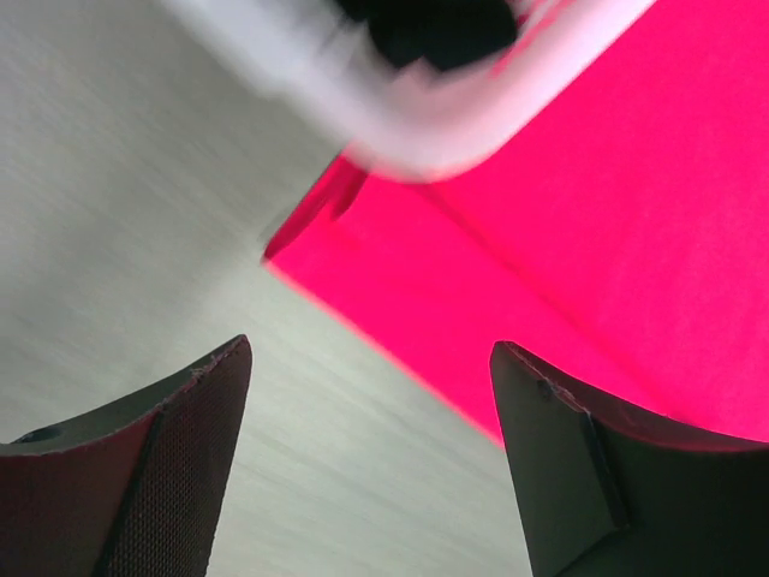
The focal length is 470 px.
How far ahead of the fingertips is the red cloth at pixel (604, 247), measured along the gripper's pointing direction? Report lengths in centimetres. Leave out the unit.
=> 12.9
What lateral offset do the fingertips have to make up to be aligned with the red cloth at pixel (604, 247)? Report lengths in centimetres.
=> right by 14.4
